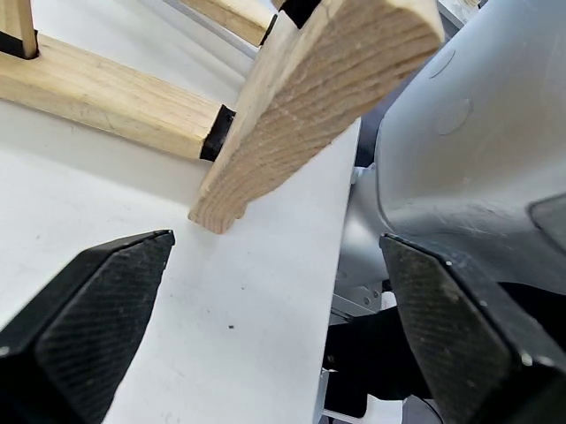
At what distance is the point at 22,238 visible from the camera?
0.118 m

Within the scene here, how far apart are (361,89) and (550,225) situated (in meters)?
0.129

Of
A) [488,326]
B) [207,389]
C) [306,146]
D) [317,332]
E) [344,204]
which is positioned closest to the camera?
[488,326]

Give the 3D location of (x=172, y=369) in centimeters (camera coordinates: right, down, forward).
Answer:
(-5.1, 6.7, 12.5)

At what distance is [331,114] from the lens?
84 mm

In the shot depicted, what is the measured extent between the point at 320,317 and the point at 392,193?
0.115 meters

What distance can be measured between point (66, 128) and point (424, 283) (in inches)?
7.09

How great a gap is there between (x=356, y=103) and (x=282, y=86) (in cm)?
2.3

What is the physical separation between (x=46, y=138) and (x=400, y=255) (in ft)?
0.569

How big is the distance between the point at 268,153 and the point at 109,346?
78 millimetres

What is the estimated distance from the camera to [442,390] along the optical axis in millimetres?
63

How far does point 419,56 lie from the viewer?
6.7 cm

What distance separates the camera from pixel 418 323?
0.072 m

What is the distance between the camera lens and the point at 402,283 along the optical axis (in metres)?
0.081

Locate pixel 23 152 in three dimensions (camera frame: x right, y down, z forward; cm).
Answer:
(-12.6, -3.5, 12.9)

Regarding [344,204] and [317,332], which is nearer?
[317,332]

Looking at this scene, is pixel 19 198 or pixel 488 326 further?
pixel 19 198

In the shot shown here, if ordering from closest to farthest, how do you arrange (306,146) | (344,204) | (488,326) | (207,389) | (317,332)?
(488,326), (306,146), (207,389), (317,332), (344,204)

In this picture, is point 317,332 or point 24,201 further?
point 317,332

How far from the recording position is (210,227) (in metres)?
0.157

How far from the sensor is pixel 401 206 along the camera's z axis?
206mm

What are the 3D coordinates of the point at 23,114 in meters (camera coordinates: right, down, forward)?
(-0.131, -0.056, 0.133)

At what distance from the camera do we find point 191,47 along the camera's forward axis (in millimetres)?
221
